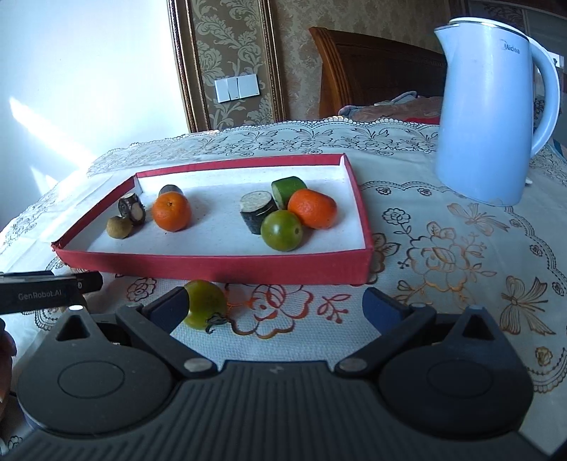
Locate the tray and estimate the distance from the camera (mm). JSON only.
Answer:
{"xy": [213, 268], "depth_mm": 190}

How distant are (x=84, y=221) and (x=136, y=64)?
749 millimetres

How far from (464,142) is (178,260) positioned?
335 mm

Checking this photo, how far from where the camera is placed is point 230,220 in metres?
0.279

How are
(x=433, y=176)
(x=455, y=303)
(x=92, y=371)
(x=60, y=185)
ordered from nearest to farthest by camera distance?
(x=92, y=371)
(x=455, y=303)
(x=433, y=176)
(x=60, y=185)

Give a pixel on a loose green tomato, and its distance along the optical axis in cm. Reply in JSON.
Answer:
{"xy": [206, 303], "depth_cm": 16.0}

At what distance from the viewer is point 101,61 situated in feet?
2.127

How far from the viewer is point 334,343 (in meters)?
0.150

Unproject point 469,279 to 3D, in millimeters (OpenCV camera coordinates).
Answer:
(156, 44, 168)

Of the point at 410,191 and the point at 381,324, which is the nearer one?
the point at 381,324

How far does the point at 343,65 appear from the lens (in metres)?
1.035

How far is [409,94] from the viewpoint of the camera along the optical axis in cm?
129.7

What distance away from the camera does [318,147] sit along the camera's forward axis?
0.444m

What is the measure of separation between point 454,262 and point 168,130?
955 millimetres

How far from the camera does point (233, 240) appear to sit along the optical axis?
0.249 metres

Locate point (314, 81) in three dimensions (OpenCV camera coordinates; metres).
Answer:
(0.190, -0.680, 1.124)

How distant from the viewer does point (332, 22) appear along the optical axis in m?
1.027

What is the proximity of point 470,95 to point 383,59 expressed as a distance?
4.194ft

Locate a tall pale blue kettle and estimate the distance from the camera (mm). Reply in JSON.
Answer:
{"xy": [489, 117], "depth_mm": 212}

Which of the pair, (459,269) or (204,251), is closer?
(459,269)
